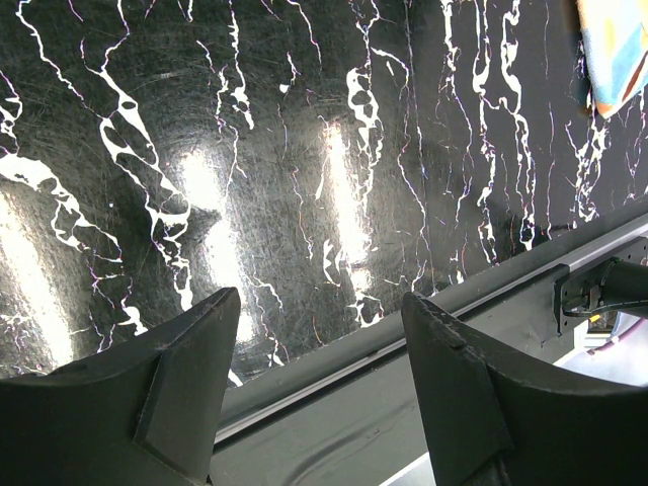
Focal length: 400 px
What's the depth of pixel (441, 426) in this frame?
About 3.9 in from the camera.

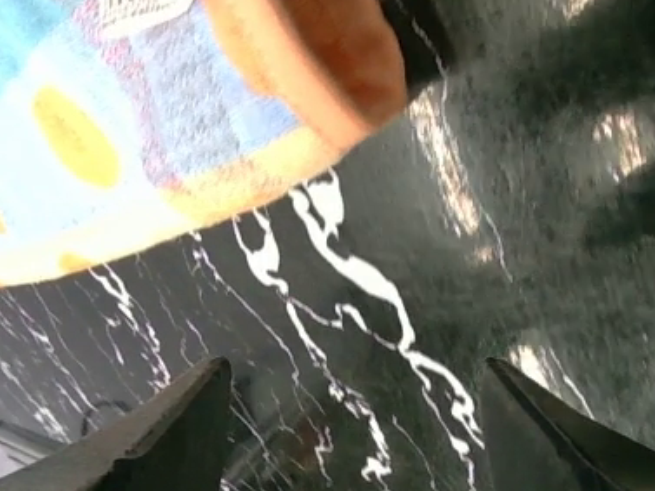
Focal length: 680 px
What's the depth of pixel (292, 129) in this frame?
About 6.2 in from the camera.

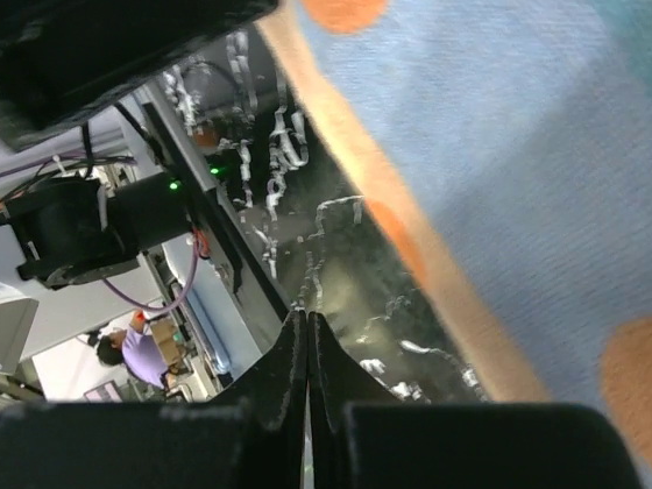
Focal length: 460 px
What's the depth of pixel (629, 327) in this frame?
About 3.8 in from the camera.

